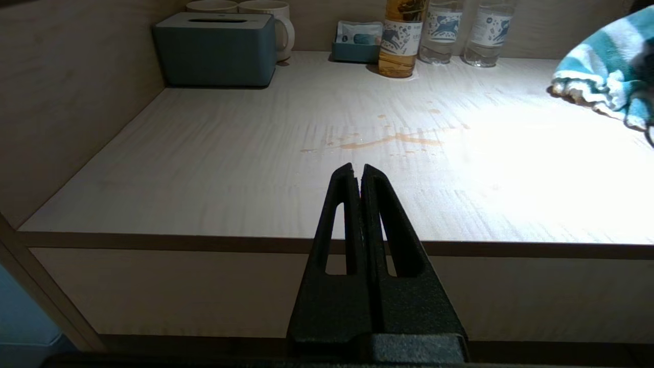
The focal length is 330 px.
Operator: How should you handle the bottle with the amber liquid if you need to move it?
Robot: Grip it firmly and keep it upright.
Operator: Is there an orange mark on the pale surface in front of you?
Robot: Yes, there is an orange streak on the pale surface.
Operator: How far off is the orange spill at (395, 137) from whoever took this picture in millimetres? A rough figure will do.
Robot: ~388 mm
Operator: Does pixel (56, 268) fall at a range of less than 700 mm from the camera? Return a boolean.
Robot: true
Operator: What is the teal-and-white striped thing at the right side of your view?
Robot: It is a bunched-up cloth, like a towel.
